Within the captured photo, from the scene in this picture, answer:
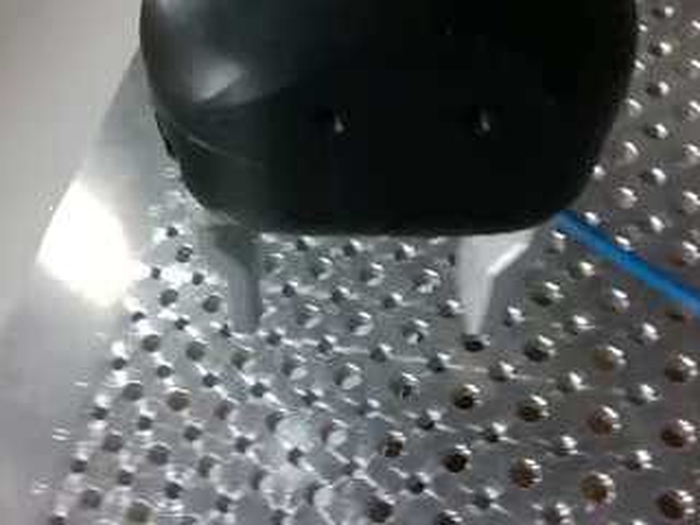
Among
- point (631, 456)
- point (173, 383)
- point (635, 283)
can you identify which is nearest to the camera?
point (631, 456)

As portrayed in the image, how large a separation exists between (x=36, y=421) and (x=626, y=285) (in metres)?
0.217

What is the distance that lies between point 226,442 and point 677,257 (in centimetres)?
16.2

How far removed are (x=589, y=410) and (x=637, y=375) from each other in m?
0.018

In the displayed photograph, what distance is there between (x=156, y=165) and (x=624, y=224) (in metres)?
0.195

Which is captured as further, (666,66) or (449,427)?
(666,66)

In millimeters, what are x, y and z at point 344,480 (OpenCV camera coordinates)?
(-2, 70, 213)

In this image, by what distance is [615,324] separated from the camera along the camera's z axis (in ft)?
0.715

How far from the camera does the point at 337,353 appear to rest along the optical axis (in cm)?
23.4

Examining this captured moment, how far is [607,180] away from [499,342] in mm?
72

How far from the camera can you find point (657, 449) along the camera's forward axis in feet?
0.654

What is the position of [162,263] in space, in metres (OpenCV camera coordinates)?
(-0.077, 0.000, 0.271)

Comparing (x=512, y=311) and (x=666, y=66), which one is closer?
(x=512, y=311)

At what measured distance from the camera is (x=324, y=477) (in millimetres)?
215

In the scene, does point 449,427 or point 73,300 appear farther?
point 73,300

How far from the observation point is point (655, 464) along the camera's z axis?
198mm

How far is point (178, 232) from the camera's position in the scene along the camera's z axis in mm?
277

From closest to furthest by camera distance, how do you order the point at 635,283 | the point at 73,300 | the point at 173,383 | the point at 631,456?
the point at 631,456
the point at 635,283
the point at 173,383
the point at 73,300

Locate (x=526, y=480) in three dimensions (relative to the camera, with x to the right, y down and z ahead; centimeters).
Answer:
(5.3, 6.6, 20.3)

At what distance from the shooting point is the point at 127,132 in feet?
1.027

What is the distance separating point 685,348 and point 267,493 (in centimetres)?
13.9

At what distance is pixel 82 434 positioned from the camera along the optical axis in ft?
0.791

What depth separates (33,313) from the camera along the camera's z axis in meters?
0.272
